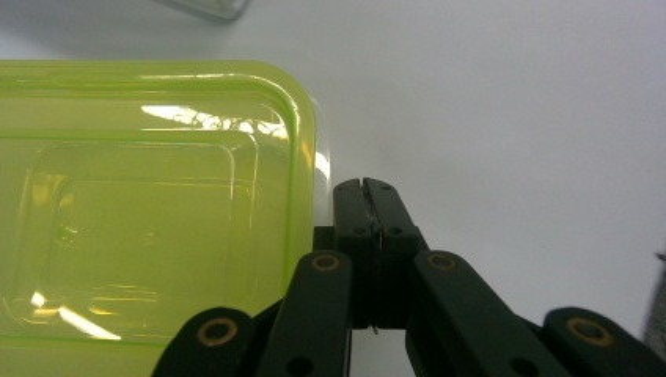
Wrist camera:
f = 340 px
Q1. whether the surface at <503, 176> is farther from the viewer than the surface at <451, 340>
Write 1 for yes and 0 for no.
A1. 1

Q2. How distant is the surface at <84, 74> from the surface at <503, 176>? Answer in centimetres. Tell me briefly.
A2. I get 19.7 centimeters.

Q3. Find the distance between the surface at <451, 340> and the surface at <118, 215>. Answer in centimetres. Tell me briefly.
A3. About 14.1 centimeters apart.

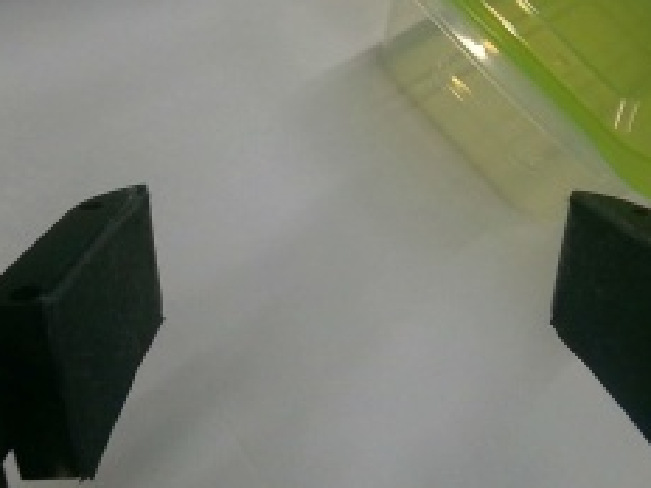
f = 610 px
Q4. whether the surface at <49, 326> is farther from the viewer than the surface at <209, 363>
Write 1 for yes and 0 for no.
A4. 0

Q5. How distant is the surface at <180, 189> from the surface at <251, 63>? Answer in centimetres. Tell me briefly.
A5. I get 5.2 centimeters.

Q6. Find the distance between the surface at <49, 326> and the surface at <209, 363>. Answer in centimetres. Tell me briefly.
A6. About 7.9 centimeters apart.

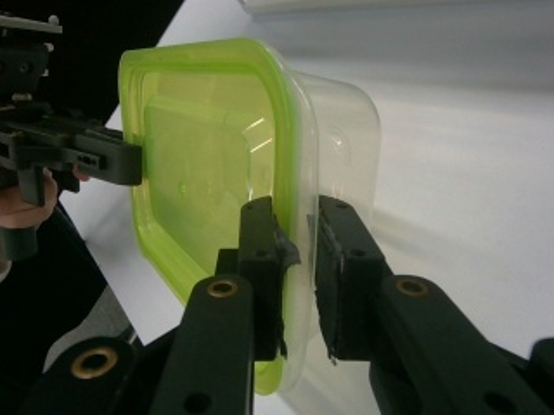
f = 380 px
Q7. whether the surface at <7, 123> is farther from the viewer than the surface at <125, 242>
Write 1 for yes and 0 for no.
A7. 0

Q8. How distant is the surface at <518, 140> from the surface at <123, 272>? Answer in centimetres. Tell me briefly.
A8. I get 29.1 centimeters.

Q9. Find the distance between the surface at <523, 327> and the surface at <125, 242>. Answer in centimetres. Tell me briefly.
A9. About 29.7 centimeters apart.

